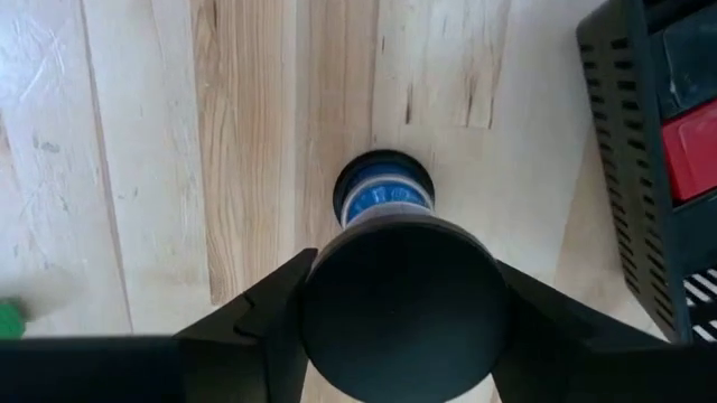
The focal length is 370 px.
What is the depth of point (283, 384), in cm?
7.2
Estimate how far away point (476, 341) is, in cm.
7.7
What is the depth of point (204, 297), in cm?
18.8
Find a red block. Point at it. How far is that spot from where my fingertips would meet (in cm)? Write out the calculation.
Where the fingertips would meet: at (394, 265), depth ≈ 10.9 cm
Red block: at (690, 130), depth ≈ 14.4 cm
Ahead = object depth - fingertip depth = 14.4 - 10.9 = 3.5 cm
Right of the fingertips ≈ 12.1 cm
Down from the fingertips ≈ -4.8 cm
Straight-line distance = √(ahead² + right² + down²) = √(3.5² + 12.1² + (-4.8)²) = 13.5 cm
